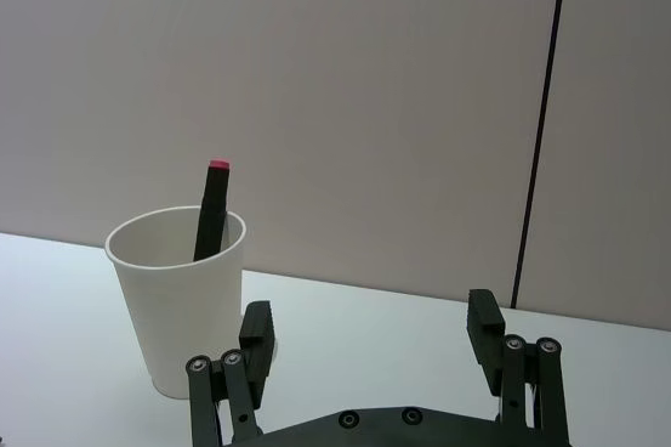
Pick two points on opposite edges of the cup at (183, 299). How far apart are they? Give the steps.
True span ≈ 7.3 cm
Endpoints: (131, 318), (240, 279)
Apparent span = sqrt((240 - 131)^2 + (318 - 279)^2) = 116 px
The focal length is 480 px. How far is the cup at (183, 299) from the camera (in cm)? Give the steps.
Depth = focal length * true span / apparent span = 480 * 7.3 / 116 = 30.2 cm
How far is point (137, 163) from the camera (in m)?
0.478
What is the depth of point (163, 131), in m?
0.459
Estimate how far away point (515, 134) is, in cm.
39.0
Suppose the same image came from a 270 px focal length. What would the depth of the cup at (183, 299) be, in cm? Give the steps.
Depth = focal length * true span / apparent span = 270 * 7.3 / 116 = 17.0 cm
